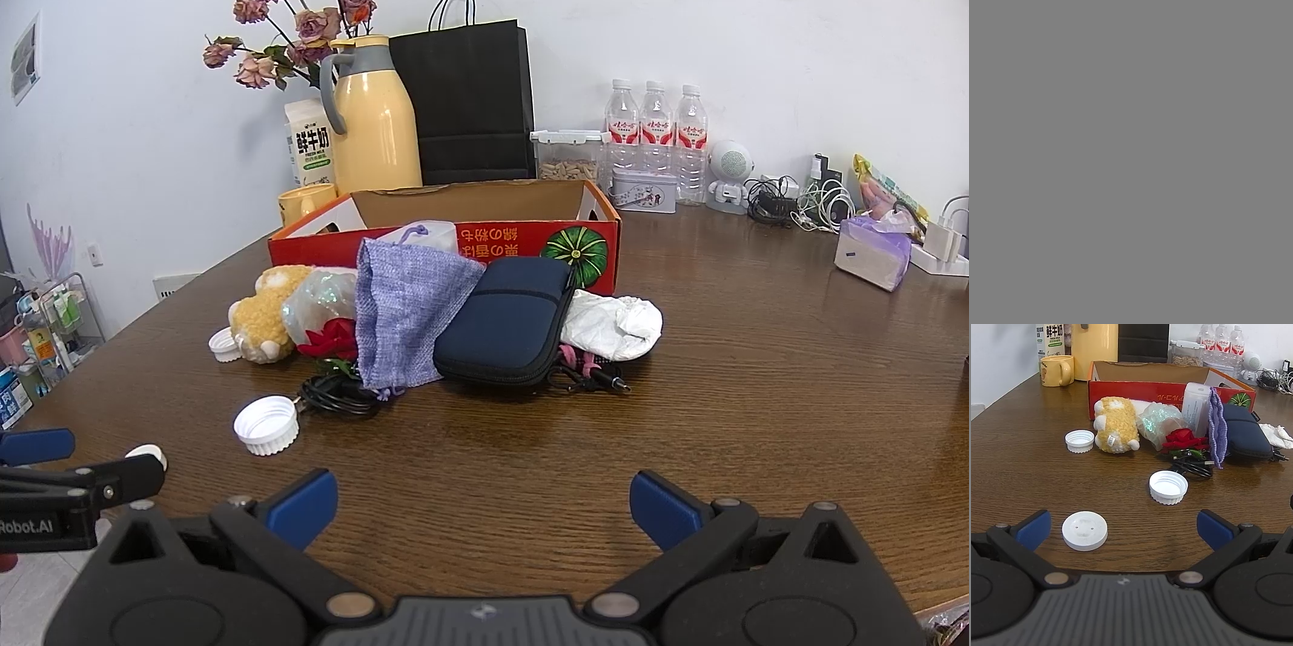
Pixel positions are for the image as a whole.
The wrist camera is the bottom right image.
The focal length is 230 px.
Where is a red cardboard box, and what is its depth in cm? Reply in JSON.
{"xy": [1157, 394], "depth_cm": 37.7}
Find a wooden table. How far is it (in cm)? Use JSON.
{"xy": [1003, 465], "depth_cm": 28.0}
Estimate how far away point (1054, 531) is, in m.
0.197
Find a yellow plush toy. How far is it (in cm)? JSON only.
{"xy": [1117, 425], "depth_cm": 28.0}
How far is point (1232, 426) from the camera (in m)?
0.310
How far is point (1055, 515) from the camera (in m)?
0.214
